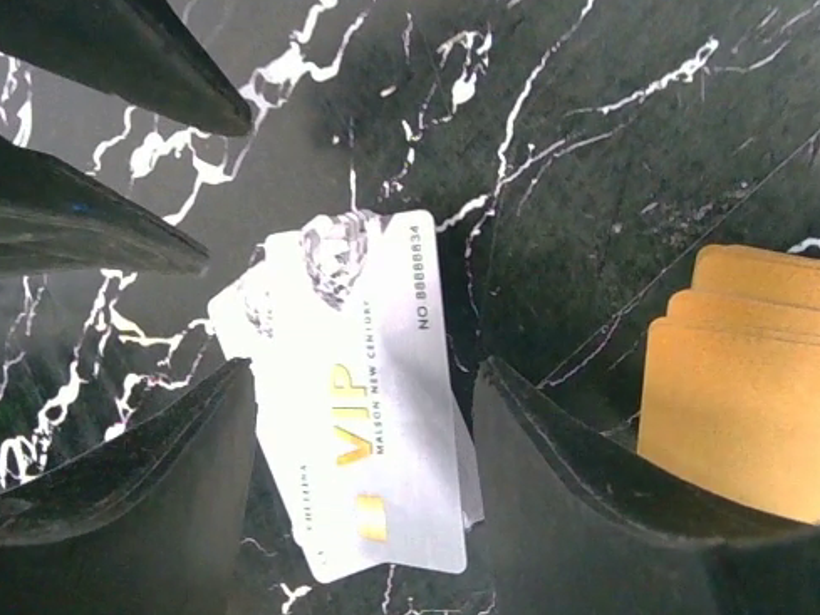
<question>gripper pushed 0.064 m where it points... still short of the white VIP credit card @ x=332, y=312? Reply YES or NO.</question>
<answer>NO</answer>
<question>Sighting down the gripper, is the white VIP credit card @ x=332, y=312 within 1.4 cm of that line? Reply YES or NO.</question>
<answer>NO</answer>
